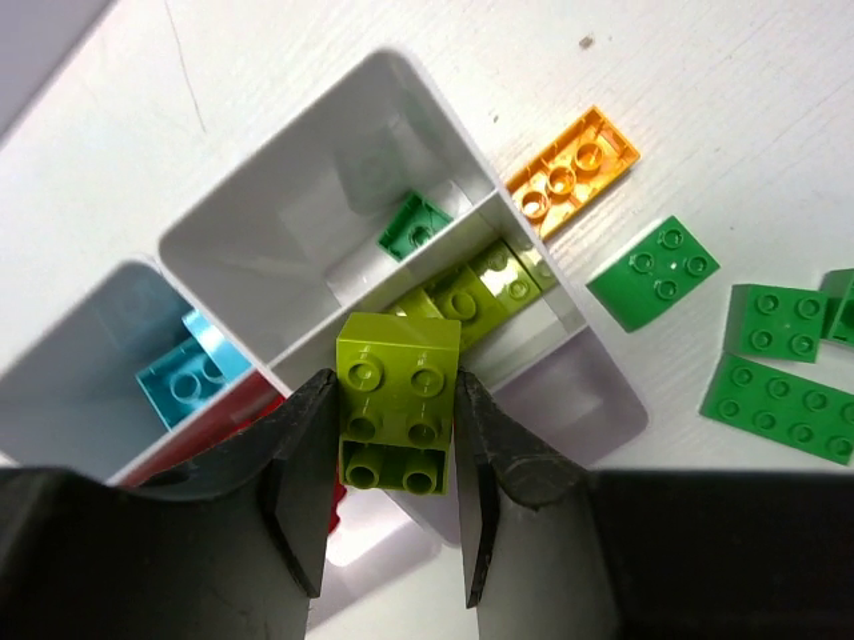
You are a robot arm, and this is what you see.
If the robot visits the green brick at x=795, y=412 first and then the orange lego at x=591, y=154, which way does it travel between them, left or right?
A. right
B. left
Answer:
B.
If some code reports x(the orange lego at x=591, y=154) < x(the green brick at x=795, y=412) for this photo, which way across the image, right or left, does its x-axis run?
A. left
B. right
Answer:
B.
